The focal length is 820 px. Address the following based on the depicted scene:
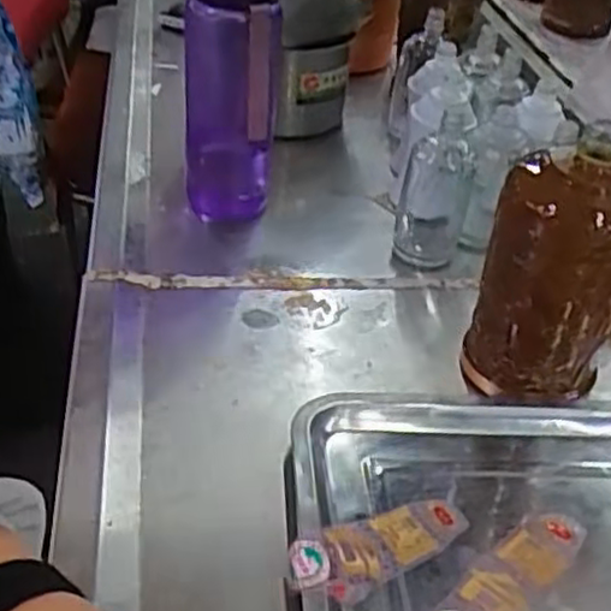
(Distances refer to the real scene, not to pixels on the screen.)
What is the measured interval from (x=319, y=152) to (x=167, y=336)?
0.33m

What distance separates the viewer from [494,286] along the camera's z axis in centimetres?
50.7

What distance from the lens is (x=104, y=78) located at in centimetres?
132.6

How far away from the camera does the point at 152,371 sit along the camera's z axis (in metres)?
0.53

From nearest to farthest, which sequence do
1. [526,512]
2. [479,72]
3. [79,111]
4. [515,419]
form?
[526,512]
[515,419]
[479,72]
[79,111]

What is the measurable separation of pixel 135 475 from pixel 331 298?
0.21 m

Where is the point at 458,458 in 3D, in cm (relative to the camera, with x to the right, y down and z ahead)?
(9.3, 9.3, 49.5)

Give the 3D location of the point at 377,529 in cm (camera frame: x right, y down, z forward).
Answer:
(3.9, 12.2, 44.3)

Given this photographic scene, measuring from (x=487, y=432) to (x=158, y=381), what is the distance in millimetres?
209

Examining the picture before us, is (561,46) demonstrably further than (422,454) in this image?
Yes

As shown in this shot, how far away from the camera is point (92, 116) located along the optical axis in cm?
135.4

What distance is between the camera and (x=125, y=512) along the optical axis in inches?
16.98

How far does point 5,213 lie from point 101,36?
1.732 feet

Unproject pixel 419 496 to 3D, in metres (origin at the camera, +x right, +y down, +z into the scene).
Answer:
(0.066, 0.110, 0.469)

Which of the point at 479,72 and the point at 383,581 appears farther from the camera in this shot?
the point at 479,72

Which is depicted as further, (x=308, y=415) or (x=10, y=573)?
(x=308, y=415)

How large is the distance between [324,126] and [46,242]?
106.5 cm

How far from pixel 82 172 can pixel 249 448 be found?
3.178 feet

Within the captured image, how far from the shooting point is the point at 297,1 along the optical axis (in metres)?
0.72

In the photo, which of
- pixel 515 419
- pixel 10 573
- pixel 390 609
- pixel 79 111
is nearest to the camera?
pixel 10 573

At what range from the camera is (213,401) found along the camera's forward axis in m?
0.51

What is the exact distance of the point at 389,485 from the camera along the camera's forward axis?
18.70 inches

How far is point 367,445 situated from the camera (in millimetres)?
491
